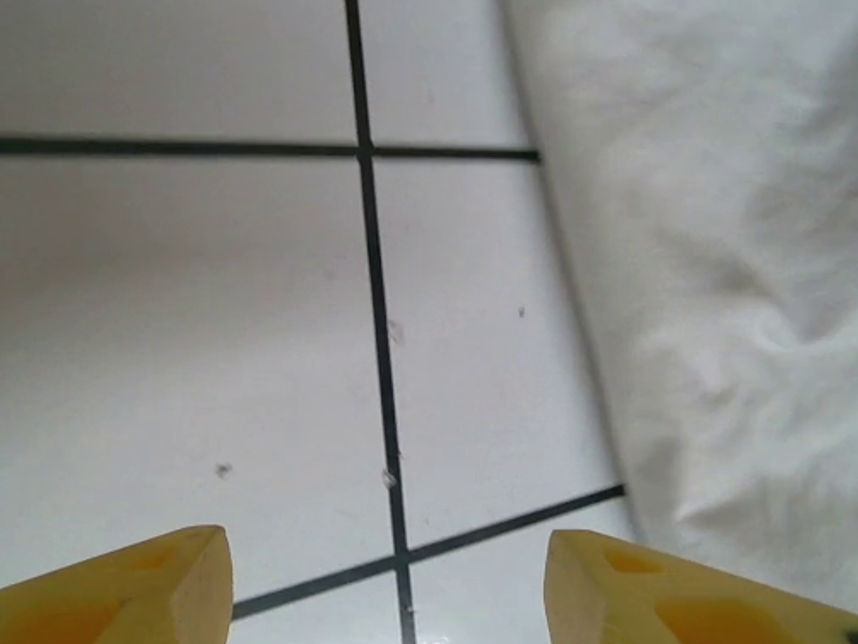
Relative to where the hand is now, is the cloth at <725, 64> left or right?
Right
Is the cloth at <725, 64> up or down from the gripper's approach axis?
Up
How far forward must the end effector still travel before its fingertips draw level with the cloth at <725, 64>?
~0.174 m
